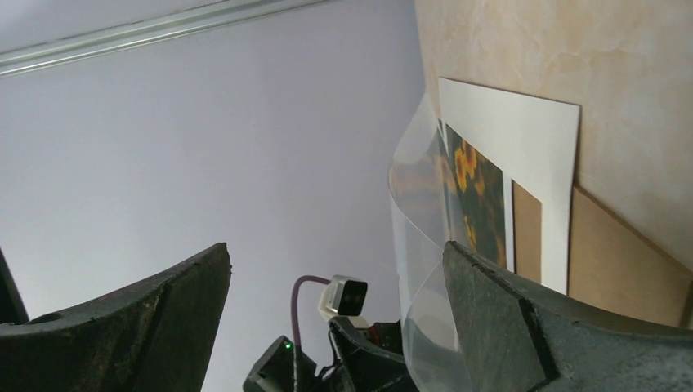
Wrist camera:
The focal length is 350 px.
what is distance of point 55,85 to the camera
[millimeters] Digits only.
651
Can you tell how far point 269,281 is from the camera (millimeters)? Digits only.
702
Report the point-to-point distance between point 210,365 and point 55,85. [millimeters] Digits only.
635
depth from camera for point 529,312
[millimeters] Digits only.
81
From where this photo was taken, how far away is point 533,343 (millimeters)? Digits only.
78
